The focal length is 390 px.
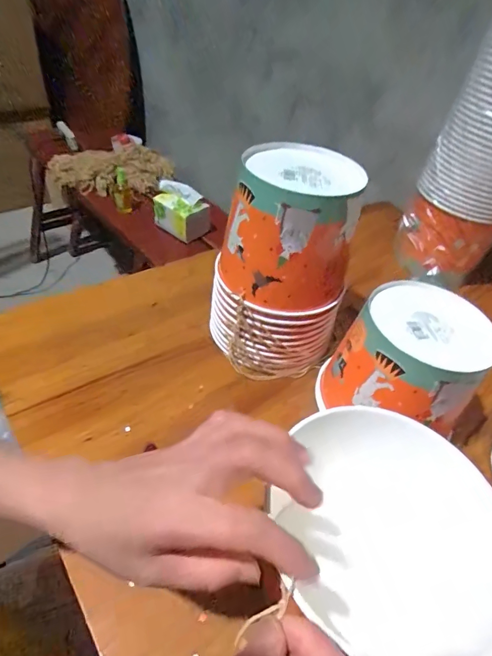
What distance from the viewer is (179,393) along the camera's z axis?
0.47m

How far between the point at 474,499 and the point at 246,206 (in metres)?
0.32

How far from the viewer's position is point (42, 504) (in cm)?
22.9

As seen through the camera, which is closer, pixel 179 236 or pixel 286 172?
pixel 286 172

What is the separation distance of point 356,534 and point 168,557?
0.22 m

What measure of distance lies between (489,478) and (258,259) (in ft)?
1.19

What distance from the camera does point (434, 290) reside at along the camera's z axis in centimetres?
42.8

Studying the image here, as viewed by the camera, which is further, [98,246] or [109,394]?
[98,246]

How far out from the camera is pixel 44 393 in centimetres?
44.1

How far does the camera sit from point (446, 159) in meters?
0.59

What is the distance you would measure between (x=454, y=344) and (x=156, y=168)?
111.8 centimetres

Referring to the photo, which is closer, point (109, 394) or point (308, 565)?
point (308, 565)

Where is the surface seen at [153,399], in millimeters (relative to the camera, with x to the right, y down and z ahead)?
(-108, 84, 458)

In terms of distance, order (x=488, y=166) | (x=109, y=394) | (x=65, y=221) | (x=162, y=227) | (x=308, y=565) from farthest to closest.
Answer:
(x=65, y=221) > (x=162, y=227) > (x=488, y=166) > (x=109, y=394) > (x=308, y=565)

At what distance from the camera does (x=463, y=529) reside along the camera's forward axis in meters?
0.31

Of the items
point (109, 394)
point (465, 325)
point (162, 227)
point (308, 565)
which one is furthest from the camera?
point (162, 227)

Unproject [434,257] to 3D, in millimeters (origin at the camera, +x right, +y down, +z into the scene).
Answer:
(319, -119, 665)

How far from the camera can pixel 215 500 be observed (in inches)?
8.04

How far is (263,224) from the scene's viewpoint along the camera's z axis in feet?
1.27

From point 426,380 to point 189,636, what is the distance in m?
0.29

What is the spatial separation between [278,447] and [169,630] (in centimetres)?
21.0

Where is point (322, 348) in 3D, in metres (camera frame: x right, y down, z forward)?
(0.100, 0.027, 0.513)

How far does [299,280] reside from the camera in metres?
0.42
